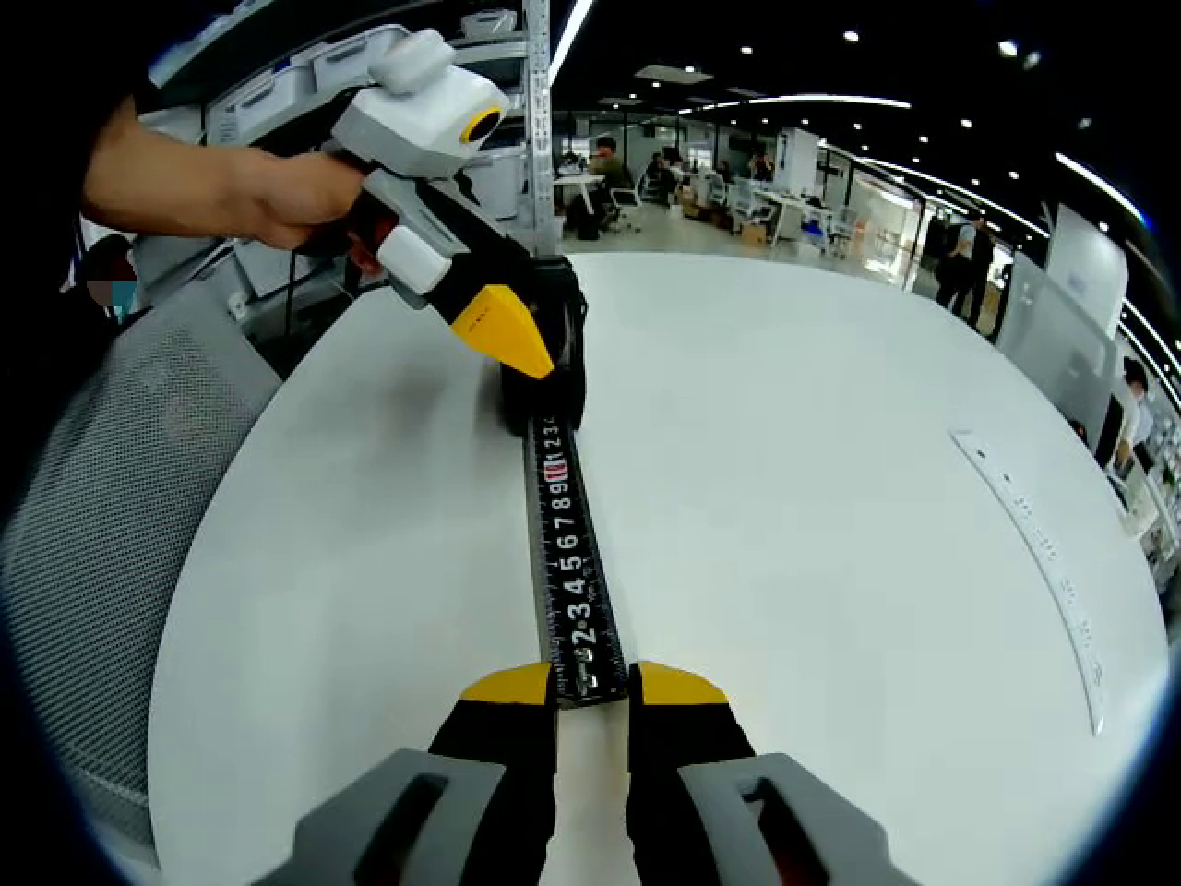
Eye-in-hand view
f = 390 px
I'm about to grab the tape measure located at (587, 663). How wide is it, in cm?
2.4 cm

